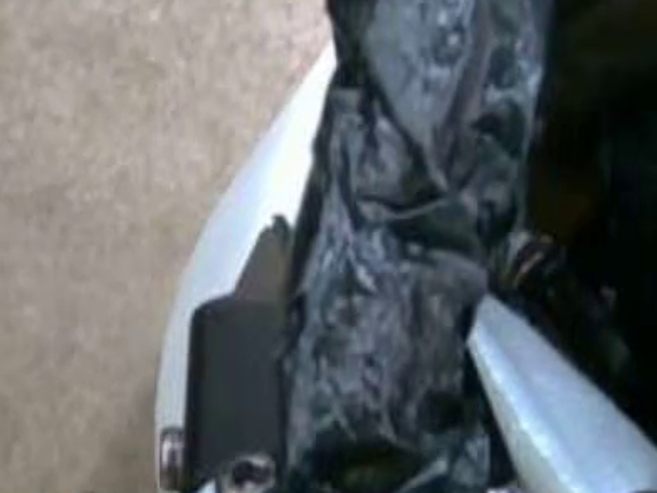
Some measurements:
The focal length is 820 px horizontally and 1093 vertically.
Point (130, 54) vs point (69, 310), which is nearer the lens? Use a full sentence.
Answer: Out of point (130, 54) and point (69, 310), closest to the camera is point (69, 310).
Distance of point (152, 148) from the lens? [cm] No need to be exact. Use a full sentence.
Answer: The estimated depth of point (152, 148) from the camera is 47 centimetres.
What's the depth to point (44, 211)? [cm] No need to be exact. Use a full sentence.
Answer: The depth of point (44, 211) is 44 centimetres.
In this picture, how far from the camera is point (88, 305)? [cm] No need to be exact. Use a full sentence.
Answer: The image puts point (88, 305) at a depth of 43 centimetres.
Range to point (116, 310)? [cm] No need to be exact. Use a full sentence.
Answer: Measured from the camera, point (116, 310) is 43 centimetres away.
